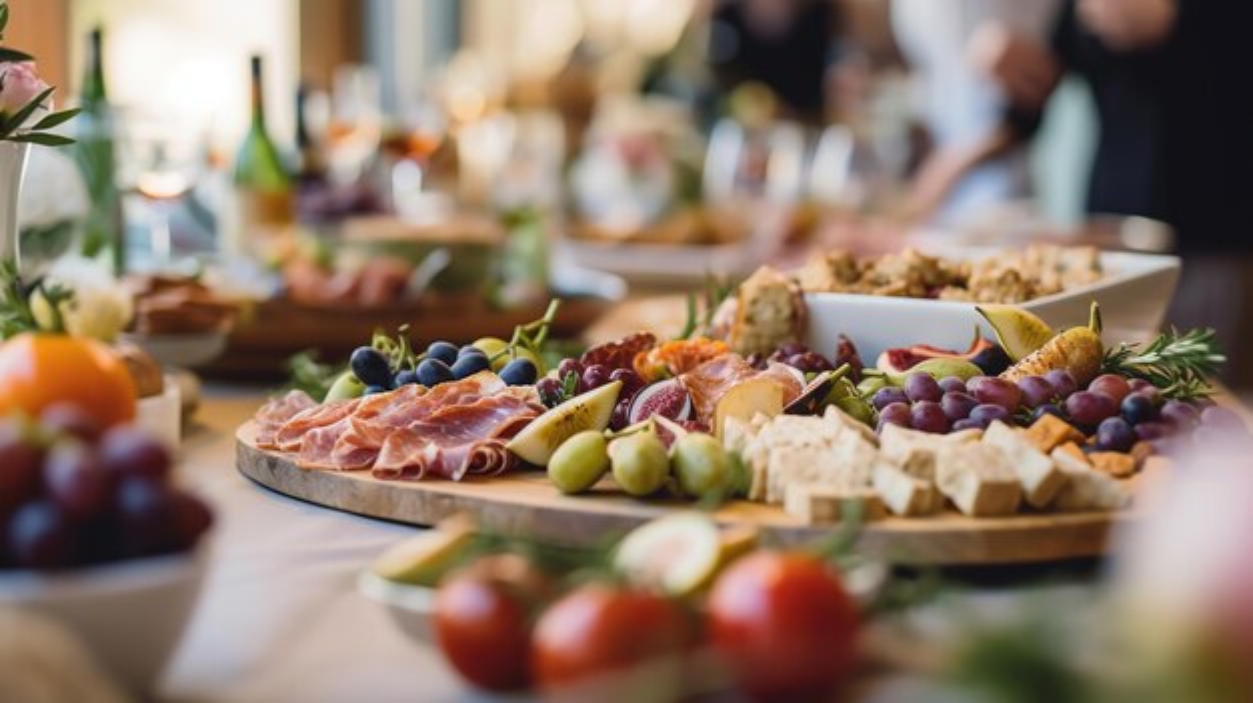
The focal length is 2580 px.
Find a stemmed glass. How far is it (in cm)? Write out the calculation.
Position in the image: (163, 181)
Opposite edges: (159, 269), (167, 127)
Size in the image = √((167 − 159)² + (269 − 127)²) = 142 px
True size ≈ 17.3 cm
Distance from the camera = focal length × true size ÷ size in the image = 2580 × 17.3 ÷ 142 = 314.3 cm
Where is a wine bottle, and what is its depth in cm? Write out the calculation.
Position in the image: (99, 161)
Opposite edges: (91, 33), (115, 273)
Size in the image = √((115 − 91)² + (273 − 33)²) = 241 px
True size ≈ 29.3 cm
Distance from the camera = focal length × true size ÷ size in the image = 2580 × 29.3 ÷ 241 = 313.7 cm
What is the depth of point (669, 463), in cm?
213.1
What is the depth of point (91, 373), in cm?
193.0
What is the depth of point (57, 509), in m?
1.712
